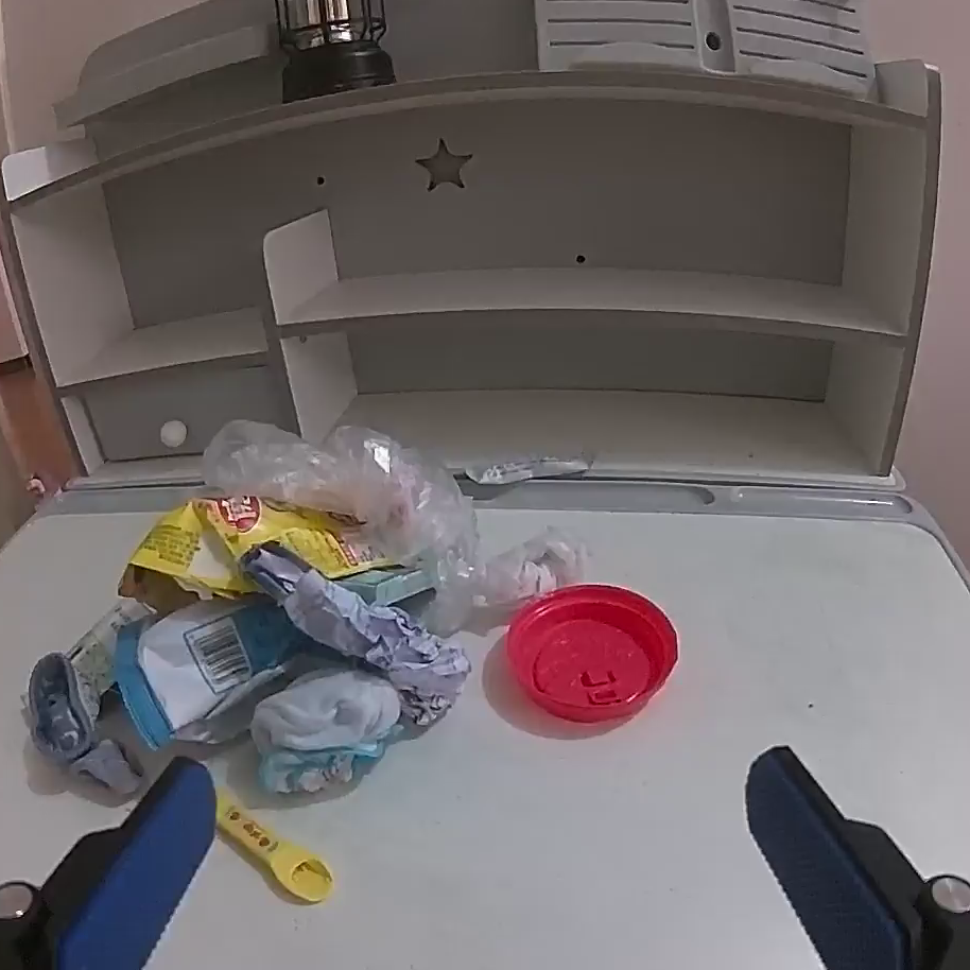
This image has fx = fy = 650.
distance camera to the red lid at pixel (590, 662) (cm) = 33.5
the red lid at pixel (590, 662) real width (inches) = 3.6
